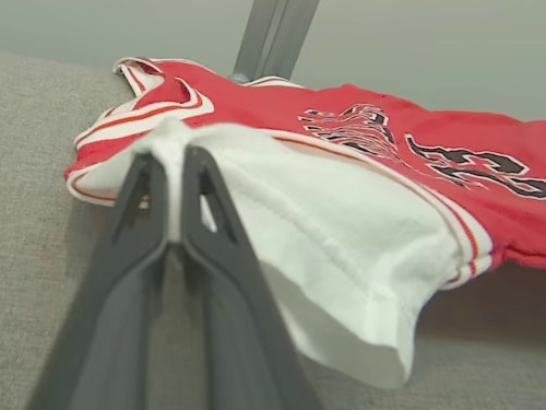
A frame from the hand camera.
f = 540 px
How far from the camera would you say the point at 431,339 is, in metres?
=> 0.250 m
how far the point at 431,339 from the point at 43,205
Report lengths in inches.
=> 7.0 in
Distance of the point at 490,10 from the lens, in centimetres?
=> 72.8 cm
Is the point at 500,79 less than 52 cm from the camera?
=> no
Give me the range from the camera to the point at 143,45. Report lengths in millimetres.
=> 663 mm
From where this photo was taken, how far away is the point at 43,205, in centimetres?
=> 23.0 cm
